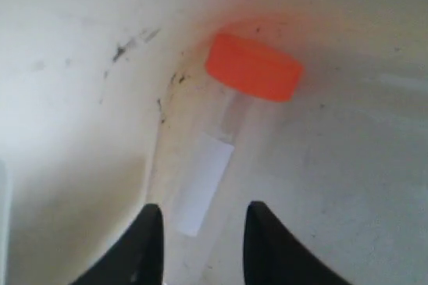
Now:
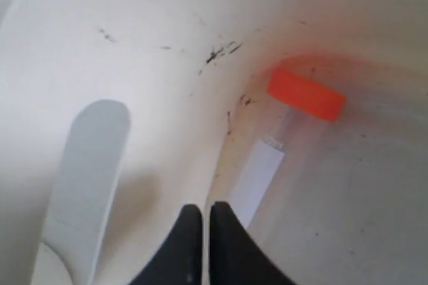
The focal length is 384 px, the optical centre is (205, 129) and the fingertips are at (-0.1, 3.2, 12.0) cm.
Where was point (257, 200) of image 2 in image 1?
[206, 201]
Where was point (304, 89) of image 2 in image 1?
[252, 66]
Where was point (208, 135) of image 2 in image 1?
[138, 134]
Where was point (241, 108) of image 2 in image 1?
[174, 89]
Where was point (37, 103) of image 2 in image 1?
out of view
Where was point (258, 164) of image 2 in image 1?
[204, 159]
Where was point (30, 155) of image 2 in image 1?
out of view
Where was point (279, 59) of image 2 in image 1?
[215, 29]
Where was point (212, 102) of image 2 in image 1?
[135, 98]
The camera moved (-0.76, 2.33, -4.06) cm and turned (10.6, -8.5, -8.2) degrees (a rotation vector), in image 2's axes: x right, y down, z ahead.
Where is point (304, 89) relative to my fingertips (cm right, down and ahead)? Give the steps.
In image 1: (252, 66)
Lens distortion: small
With the camera's turn undone = (252, 66) rotated by (-10.6, 8.5, 8.2) degrees = (314, 148)
Shift in y = 148 − 89 = 59 px
Pixels from centre = 148 − 129 = 19 px
Depth = (focal length × move down − pixels from centre × move ahead) ÷ shift = (384 × 2.33 − 19 × (-4.06)) ÷ 59 = (894.72 − (-77.14)) ÷ 59 = 971.86 ÷ 59 = 16.5 cm
Right of the camera = (x − centre x) × depth ÷ focal length = (304 − 205) × 16.5 ÷ 384 = 4.3 cm
Down from the camera = (y − centre y) × depth ÷ focal length = (89 − 129) × 16.5 ÷ 384 = -1.7 cm
From the fingertips = (right, down, depth) − fingertips = (4.3, -1.7, 16.5) − (-0.1, 3.2, 12.0) = (4.4, -4.9, 4.5) cm
Is that point where the fingertips would close? no
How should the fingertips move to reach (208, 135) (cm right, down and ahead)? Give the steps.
In image 1: (138, 134)
Lens distortion: small
With the camera's turn undone = (138, 134) rotated by (-10.6, 8.5, 8.2) degrees = (190, 200)
Shift in y = 200 − 135 = 65 px
Pixels from centre = 200 − 129 = 71 px
Depth = (focal length × move down − pixels from centre × move ahead) ÷ shift = (384 × 2.33 − 71 × (-4.06)) ÷ 65 = (894.72 − (-288.26)) ÷ 65 = 1182.98 ÷ 65 = 18.2 cm
Right of the camera = (x − centre x) × depth ÷ focal length = (208 − 205) × 18.2 ÷ 384 = 0.1 cm
Down from the camera = (y − centre y) × depth ÷ focal length = (135 − 129) × 18.2 ÷ 384 = 0.3 cm
From the fingertips = (right, down, depth) − fingertips = (0.1, 0.3, 18.2) − (-0.1, 3.2, 12.0) = (0.2, -2.9, 6.2) cm
Is that point where the fingertips would close? no
